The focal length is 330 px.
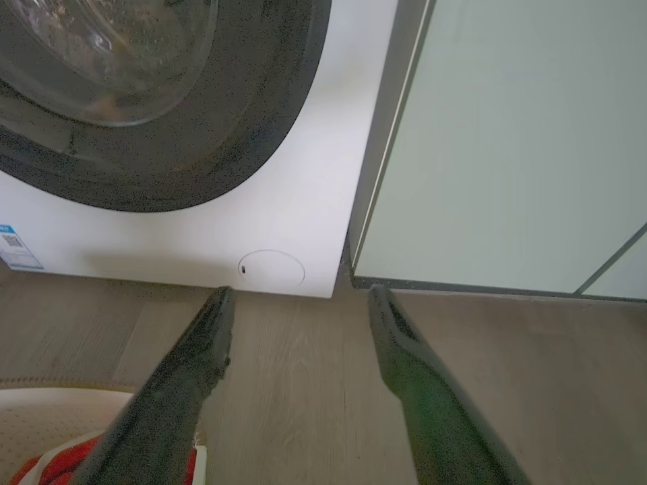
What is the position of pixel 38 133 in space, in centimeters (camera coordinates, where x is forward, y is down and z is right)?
(34.5, -12.4, -32.5)

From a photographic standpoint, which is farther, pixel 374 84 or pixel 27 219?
pixel 27 219

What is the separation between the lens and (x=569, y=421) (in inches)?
21.56

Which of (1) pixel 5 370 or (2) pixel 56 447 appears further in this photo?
(1) pixel 5 370

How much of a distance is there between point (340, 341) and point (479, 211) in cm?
30.6

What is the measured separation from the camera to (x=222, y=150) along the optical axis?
347 millimetres

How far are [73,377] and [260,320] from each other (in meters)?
0.298

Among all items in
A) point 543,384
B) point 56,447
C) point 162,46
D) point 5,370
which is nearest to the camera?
point 162,46

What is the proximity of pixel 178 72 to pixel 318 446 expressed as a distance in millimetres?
500

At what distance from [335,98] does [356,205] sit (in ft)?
0.582

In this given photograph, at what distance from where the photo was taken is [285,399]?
50.0 centimetres

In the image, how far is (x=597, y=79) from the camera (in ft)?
1.186

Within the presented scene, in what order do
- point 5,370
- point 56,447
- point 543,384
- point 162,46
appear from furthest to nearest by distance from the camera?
1. point 543,384
2. point 5,370
3. point 56,447
4. point 162,46

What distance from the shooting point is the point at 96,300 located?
1.847 ft

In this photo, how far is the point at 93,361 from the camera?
1.604 ft

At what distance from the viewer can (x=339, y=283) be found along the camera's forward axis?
0.664 meters

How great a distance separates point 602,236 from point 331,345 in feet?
1.520

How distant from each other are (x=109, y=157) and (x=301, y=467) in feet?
1.523

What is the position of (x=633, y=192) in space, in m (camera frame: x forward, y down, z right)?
(0.474, -0.070, 0.429)

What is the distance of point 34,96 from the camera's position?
0.332m

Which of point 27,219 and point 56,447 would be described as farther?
point 27,219

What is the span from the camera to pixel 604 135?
1.342 feet

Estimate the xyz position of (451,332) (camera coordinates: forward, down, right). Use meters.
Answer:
(0.635, 0.168, 0.238)
